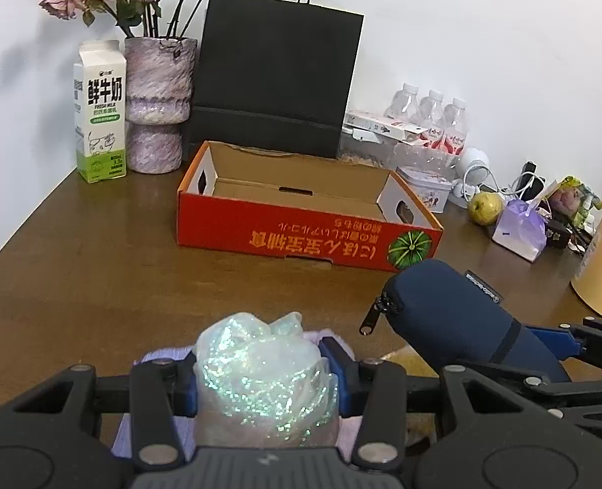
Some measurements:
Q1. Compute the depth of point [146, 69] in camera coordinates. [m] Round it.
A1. 0.50 meters

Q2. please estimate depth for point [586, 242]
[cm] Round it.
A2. 77 centimeters

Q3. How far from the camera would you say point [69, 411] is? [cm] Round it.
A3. 7 centimeters

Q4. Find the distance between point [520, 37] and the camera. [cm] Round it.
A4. 66 centimeters

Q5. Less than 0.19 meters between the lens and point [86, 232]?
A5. no

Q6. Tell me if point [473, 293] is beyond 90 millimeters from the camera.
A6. yes

